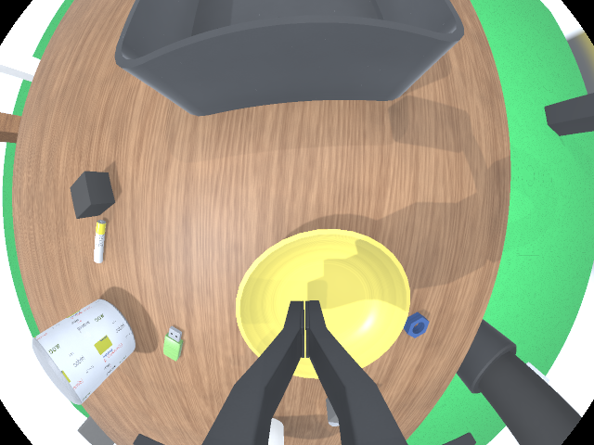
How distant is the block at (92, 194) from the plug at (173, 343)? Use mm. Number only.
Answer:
154
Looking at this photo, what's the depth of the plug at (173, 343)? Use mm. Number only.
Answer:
158
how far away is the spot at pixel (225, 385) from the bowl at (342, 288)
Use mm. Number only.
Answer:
165
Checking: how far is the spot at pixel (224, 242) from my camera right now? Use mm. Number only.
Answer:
152
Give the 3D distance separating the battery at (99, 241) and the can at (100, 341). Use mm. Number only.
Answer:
98
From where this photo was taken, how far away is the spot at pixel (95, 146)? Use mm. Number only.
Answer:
143
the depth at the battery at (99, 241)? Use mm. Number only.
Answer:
147
